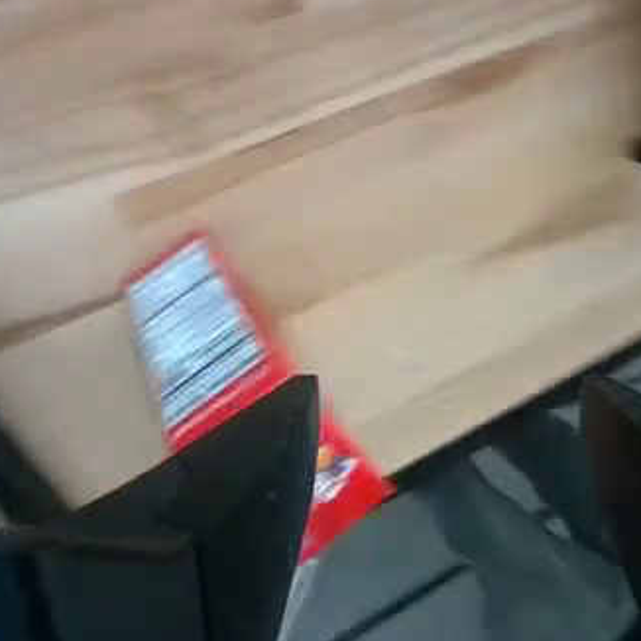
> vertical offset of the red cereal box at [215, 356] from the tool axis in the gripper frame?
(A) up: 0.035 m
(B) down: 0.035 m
B
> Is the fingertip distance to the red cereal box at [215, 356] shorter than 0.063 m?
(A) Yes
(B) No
B
